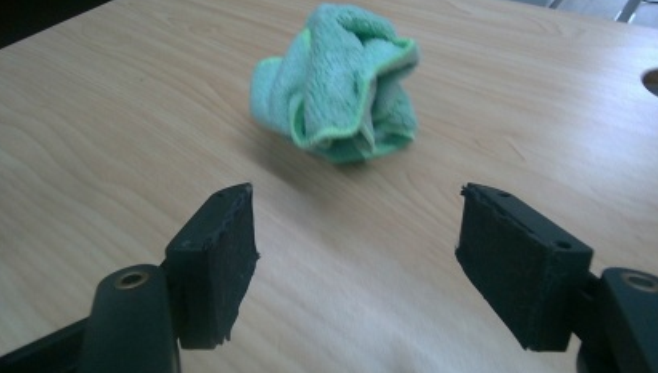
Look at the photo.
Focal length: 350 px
Can you tell me which is farther away, the spot at (433, 351) or the cloth at (341, 84)? -> the cloth at (341, 84)
Camera-wise, the spot at (525, 271) or the spot at (260, 290), which is closer? -> the spot at (525, 271)
Depth estimate for the spot at (477, 202), please. -> 94 mm
Not the pixel distance, the real one: how far is the spot at (540, 68) from the spot at (433, 351)? -> 245 mm
The spot at (540, 68) vs the spot at (210, 309), which is nearer the lens? -> the spot at (210, 309)
Next, the distance between the spot at (260, 290) and the cloth at (341, 84). -> 113 mm
How far does the spot at (15, 39) lie from the point of view of this shot? -> 374 mm
